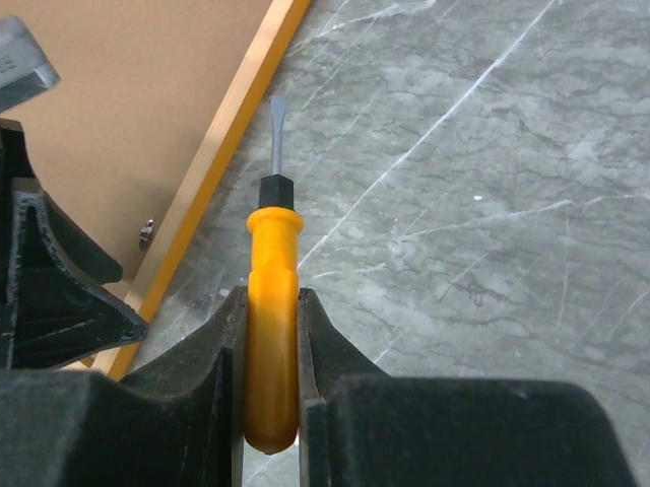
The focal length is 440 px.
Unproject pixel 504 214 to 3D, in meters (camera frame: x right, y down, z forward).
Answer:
(0.101, -0.016, 0.257)

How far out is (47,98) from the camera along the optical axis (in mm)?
346

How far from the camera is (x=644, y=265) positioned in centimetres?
23.7

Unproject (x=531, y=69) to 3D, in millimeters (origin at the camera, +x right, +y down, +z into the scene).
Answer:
(118, -100, 261)

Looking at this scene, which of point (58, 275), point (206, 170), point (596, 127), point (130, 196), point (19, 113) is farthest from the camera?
point (19, 113)

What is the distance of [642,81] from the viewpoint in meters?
0.246

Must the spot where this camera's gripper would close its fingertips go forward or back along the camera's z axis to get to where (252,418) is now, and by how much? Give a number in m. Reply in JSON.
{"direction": "back", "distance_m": 0.041}

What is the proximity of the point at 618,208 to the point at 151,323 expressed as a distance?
0.298 metres

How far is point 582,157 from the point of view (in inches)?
9.83

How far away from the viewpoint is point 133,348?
1.010 ft

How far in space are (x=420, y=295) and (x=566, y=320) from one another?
7.6cm

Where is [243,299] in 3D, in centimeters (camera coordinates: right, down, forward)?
(-2.4, 1.6, 12.6)

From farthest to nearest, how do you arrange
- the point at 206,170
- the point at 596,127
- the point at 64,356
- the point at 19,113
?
1. the point at 19,113
2. the point at 206,170
3. the point at 596,127
4. the point at 64,356

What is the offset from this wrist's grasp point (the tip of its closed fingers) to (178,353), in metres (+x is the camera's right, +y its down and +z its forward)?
(-0.013, 0.004, -0.062)

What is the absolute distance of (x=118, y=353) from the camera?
0.299 meters

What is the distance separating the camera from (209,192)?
0.303 meters

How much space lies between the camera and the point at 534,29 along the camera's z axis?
0.262 m

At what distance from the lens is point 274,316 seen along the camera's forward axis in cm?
12.4

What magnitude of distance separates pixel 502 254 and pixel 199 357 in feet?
0.695

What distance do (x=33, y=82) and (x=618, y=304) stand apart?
0.292 metres

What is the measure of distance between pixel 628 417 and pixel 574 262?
0.081m

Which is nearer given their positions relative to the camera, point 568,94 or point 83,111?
point 568,94

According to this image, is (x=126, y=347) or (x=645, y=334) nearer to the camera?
(x=645, y=334)

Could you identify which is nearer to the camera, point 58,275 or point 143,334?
point 58,275

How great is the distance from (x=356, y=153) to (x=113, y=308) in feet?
0.564

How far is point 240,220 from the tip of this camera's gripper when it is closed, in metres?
0.161

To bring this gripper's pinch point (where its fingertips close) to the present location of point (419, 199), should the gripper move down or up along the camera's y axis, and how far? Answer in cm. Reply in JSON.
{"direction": "up", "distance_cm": 4.5}
